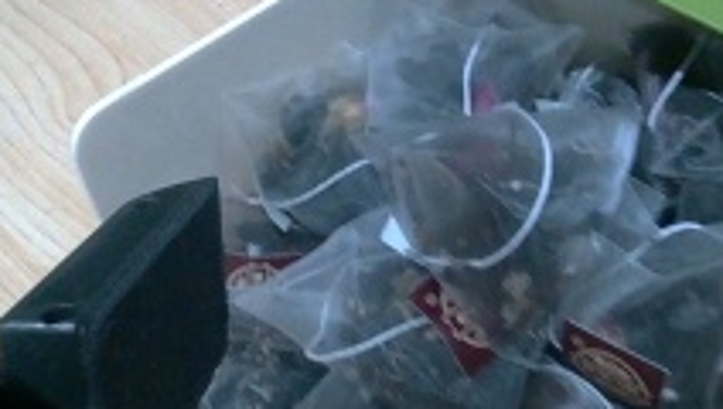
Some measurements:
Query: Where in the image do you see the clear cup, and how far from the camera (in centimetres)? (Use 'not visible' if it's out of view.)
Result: not visible
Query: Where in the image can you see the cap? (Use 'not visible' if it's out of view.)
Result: not visible
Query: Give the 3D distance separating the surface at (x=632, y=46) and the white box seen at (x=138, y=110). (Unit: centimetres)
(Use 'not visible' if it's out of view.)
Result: Roughly 11.9 centimetres.
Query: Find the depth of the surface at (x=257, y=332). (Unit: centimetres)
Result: Roughly 16.1 centimetres.
